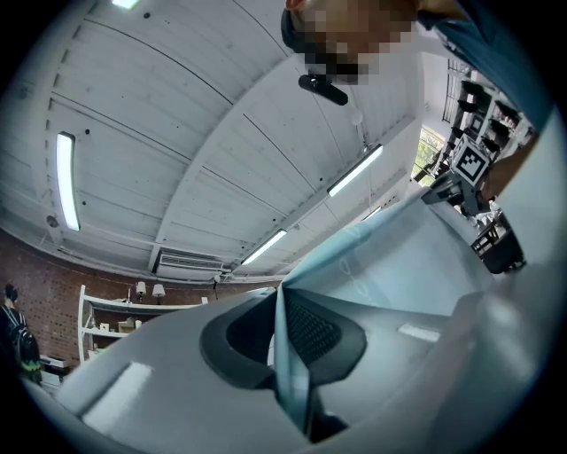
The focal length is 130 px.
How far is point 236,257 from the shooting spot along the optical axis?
2.803 metres

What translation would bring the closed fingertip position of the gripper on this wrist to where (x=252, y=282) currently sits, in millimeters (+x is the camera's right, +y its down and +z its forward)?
(-892, 1745, 3749)

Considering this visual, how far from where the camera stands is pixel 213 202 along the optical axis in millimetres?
1740

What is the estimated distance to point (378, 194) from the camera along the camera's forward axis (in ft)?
11.120

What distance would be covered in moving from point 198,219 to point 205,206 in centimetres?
28.9

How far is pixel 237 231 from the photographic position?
2435mm

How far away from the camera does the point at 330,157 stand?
1.919 m

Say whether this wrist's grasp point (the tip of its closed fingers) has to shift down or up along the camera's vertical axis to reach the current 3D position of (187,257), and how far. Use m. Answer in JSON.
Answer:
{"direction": "down", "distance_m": 0.562}

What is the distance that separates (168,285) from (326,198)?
11.730 feet

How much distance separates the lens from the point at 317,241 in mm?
4087

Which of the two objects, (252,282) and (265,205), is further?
(252,282)

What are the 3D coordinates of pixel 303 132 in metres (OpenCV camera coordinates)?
(0.280, -1.136, 1.464)

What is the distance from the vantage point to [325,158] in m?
1.900

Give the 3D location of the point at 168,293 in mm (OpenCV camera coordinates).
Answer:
(-2245, 1408, 2030)

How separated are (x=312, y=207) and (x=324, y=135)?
1216mm

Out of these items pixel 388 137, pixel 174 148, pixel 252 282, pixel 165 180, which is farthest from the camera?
pixel 252 282

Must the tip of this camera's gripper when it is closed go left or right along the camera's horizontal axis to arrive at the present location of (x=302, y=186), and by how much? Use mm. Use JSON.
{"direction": "right", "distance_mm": 357}

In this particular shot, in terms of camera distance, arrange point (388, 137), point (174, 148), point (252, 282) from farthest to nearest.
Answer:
point (252, 282)
point (388, 137)
point (174, 148)

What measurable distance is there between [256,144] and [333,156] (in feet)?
4.119

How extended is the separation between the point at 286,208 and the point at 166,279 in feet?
9.229

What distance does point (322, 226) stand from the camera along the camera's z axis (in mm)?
3645

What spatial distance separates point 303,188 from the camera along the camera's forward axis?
2.231 meters

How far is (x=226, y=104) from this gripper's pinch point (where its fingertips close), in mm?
1526

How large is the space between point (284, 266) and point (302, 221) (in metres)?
2.212

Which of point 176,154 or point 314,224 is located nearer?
point 176,154

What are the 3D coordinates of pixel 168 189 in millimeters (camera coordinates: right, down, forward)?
(-1351, -417, 1310)

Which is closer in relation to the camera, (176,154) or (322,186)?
(176,154)
